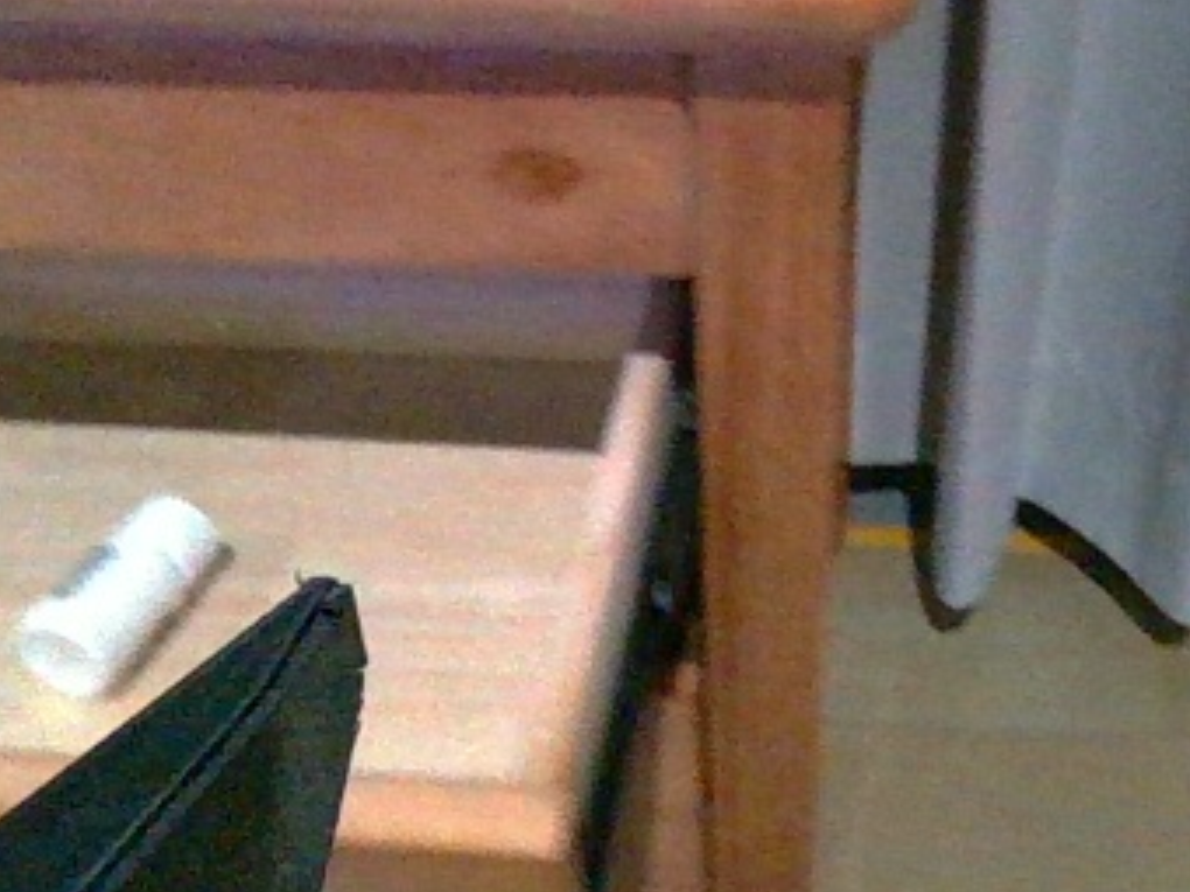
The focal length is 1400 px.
The small white medicine bottle: how wide (inches)? Maybe 1.2 inches.
How far off is the small white medicine bottle from whoever took this picture (inches)? 15.0 inches or so.
